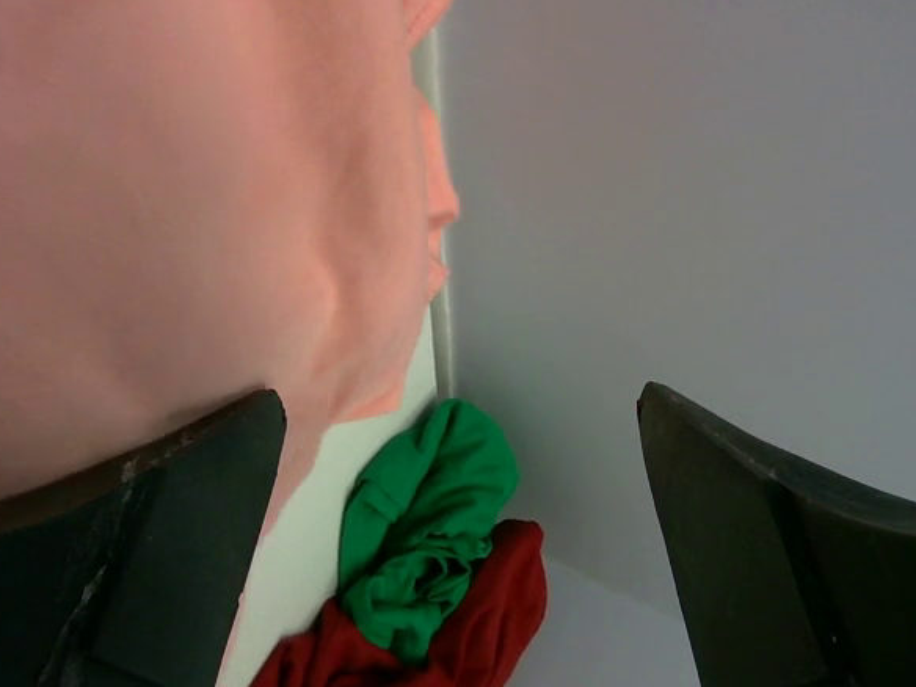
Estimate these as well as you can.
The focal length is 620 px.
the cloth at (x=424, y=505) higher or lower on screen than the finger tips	lower
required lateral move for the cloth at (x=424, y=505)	left
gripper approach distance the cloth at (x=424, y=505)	8cm
